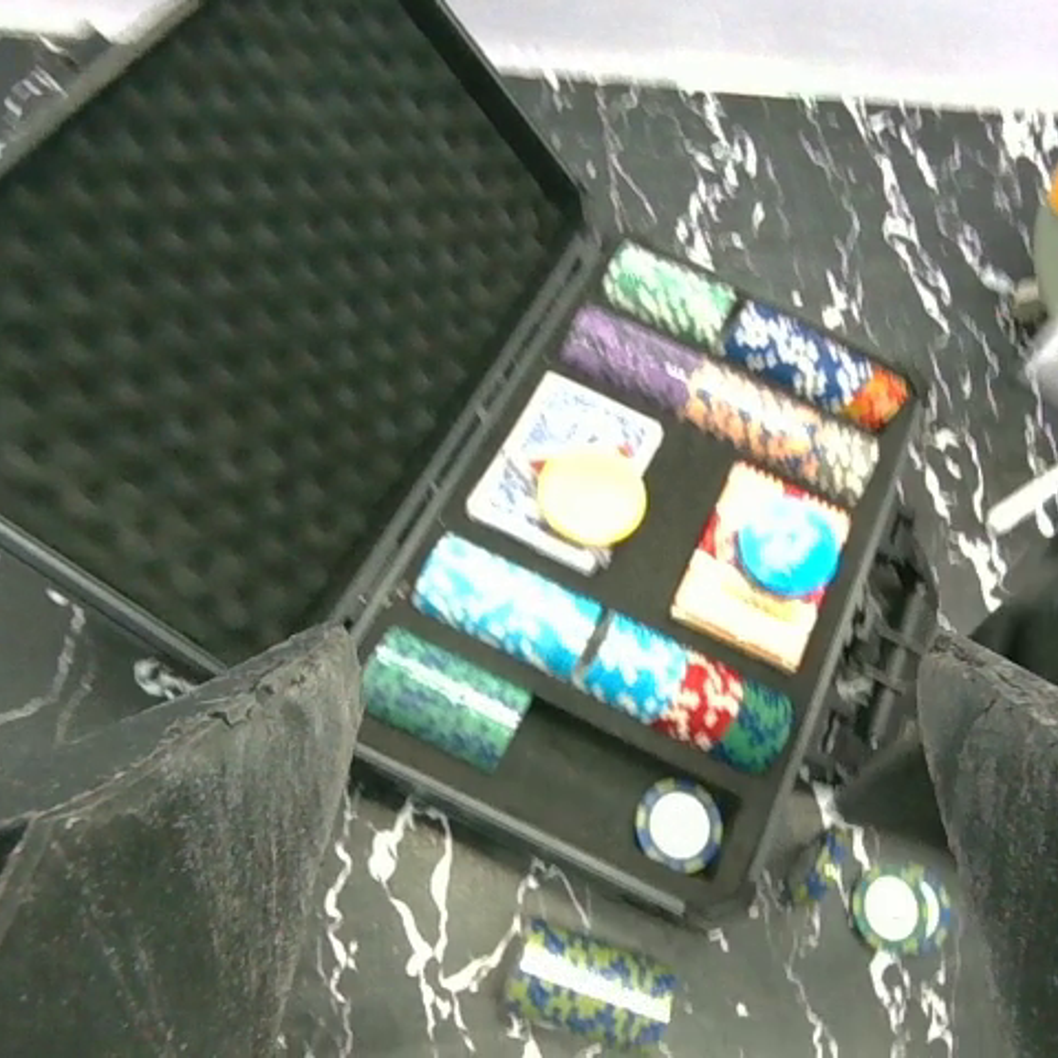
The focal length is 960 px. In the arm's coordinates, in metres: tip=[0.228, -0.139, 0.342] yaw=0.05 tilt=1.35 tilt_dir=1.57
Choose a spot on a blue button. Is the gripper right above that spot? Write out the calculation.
Blue button: pixel (787, 541)
Spot straight below the gripper: (488, 893)
Error right in the picture ≈ 0.125 m
Error up in the picture ≈ 0.155 m
Picture right, in the arm's axes = (cos(yaw), sin(yaw)) = (cos(0.05), sin(0.05)) = (0.999, 0.050)
Picture up, in the arm's axes = (-sin(yaw), cos(yaw)) = (-0.050, 0.999)
Move = error right · picture right + error up · picture up = 0.125 · (0.999, 0.050) + 0.155 · (-0.050, 0.999) = (0.117, 0.161) m
New position = tip + move = (0.228, -0.139) + (0.117, 0.161) = (0.345, 0.022) m
Distance to move = √(0.117² + 0.161²) = 0.199 m
Lined up (within 0.02 m)? 0.199 ≥ 0.02, so no
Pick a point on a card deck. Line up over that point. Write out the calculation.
Card deck: pixel (574, 419)
Spot straight below the gripper: (488, 893)
Error right in the picture ≈ 0.021 m
Error up in the picture ≈ 0.218 m
Picture right, in the arm's axes = (cos(yaw), sin(yaw)) = (cos(0.05), sin(0.05)) = (0.999, 0.050)
Picture up, in the arm's axes = (-sin(yaw), cos(yaw)) = (-0.050, 0.999)
Move = error right · picture right + error up · picture up = 0.021 · (0.999, 0.050) + 0.218 · (-0.050, 0.999) = (0.010, 0.219) m
New position = tip + move = (0.228, -0.139) + (0.010, 0.219) = (0.238, 0.080) m
Distance to move = √(0.010² + 0.219²) = 0.219 m
Lined up before moving (within 0.02 m)? 0.219 ≥ 0.02, so no
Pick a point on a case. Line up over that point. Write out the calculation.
Case: pixel (190, 364)
Spot straight below the gripper: (488, 893)
Error right in the picture ≈ -0.147 m
Error up in the picture ≈ 0.195 m
Picture right, in the arm's axes = (cos(yaw), sin(yaw)) = (cos(0.05), sin(0.05)) = (0.999, 0.050)
Picture up, in the arm's axes = (-sin(yaw), cos(yaw)) = (-0.050, 0.999)
Move = error right · picture right + error up · picture up = -0.147 · (0.999, 0.050) + 0.195 · (-0.050, 0.999) = (-0.157, 0.187) m
New position = tip + move = (0.228, -0.139) + (-0.157, 0.187) = (0.071, 0.048) m
Distance to move = √((-0.157)² + 0.187²) = 0.244 m
Lined up before moving (within 0.02 m)? 0.244 ≥ 0.02, so no
